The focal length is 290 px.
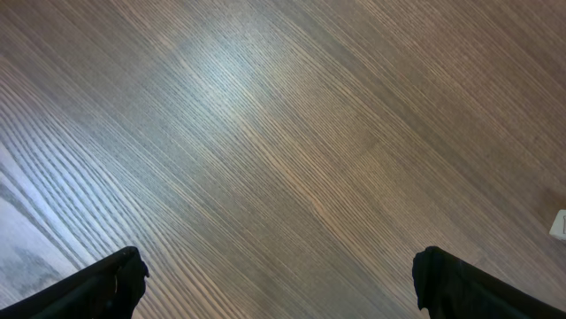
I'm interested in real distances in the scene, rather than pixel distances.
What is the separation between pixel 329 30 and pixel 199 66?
0.458 feet

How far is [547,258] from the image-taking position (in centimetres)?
30.1

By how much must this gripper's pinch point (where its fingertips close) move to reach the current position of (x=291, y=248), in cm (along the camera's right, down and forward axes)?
(0.8, 5.6, 19.8)

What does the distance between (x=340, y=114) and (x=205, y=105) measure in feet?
0.456

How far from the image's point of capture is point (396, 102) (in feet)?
0.978

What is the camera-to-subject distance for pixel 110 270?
78mm

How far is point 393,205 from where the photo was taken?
296mm

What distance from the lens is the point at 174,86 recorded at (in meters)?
0.292

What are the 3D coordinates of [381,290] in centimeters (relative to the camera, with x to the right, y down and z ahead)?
(10.0, 13.4, 29.5)

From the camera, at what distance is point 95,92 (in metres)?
0.289

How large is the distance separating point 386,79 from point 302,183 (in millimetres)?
140

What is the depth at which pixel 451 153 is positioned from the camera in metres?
0.299

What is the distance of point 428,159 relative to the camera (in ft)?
0.978

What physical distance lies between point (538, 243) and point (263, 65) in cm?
34.4

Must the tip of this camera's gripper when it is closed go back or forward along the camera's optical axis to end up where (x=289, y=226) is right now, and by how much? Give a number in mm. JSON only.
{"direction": "forward", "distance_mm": 198}

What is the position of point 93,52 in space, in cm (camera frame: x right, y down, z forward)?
(-19.5, -11.0, 29.0)

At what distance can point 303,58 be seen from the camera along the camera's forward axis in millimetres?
296

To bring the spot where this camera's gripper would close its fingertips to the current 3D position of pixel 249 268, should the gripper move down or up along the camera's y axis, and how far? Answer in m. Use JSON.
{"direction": "down", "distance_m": 0.077}

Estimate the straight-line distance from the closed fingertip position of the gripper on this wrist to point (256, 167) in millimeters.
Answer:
202

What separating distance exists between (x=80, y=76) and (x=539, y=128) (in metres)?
0.483

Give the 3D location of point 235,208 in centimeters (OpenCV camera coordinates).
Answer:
(-5.0, 4.9, 29.2)

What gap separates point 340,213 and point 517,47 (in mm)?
260
